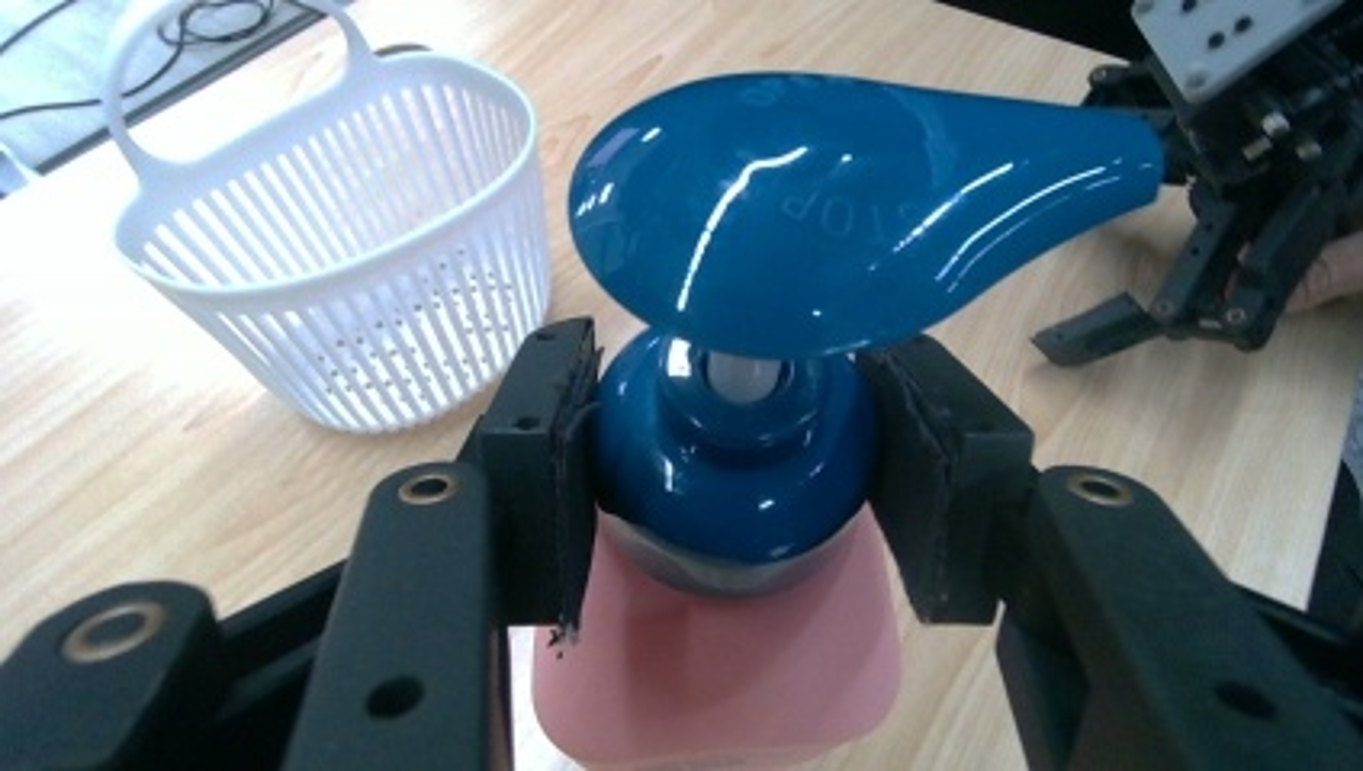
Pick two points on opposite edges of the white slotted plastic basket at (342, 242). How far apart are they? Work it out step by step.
Real size ≈ 13.7 cm
Edge pixels: (115, 231), (541, 194)
Size in pixels = √((541 - 115)² + (231 - 194)²) = 428 px
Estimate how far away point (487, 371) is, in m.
0.28
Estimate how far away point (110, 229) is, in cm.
22.1
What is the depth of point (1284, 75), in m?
0.22
